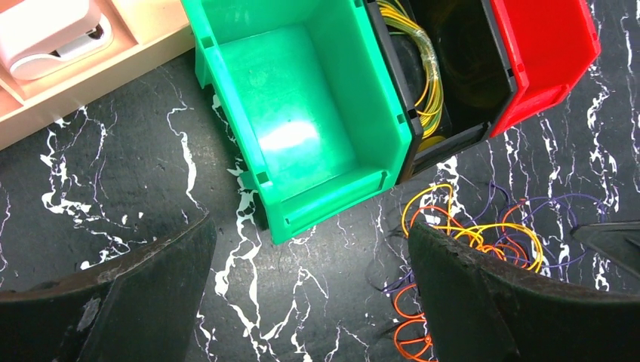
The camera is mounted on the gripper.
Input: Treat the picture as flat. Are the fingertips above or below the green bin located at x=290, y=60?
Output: Below
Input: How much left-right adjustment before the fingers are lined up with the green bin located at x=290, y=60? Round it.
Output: Left: 2 cm
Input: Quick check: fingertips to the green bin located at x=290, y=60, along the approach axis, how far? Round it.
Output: ~19 cm
